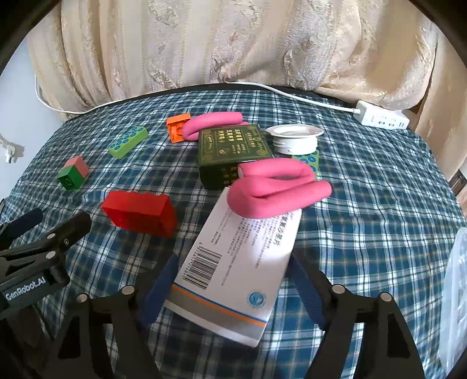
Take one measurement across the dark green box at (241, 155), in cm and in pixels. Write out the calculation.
Physical size ~ 6.4 cm
Endpoints: (198, 160), (271, 153)
Size in pixels = sqrt((271 - 198)**2 + (160 - 153)**2) = 73 px
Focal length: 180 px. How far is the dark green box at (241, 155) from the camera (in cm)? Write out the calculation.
Distance = focal length * physical size / size in pixels = 180 * 6.4 / 73 = 15.8 cm
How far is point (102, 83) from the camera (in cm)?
32.2
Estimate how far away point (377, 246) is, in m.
0.125
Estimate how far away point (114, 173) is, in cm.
19.3
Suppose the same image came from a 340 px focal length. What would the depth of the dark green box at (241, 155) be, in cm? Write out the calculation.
Distance = focal length * physical size / size in pixels = 340 * 6.4 / 73 = 29.8 cm
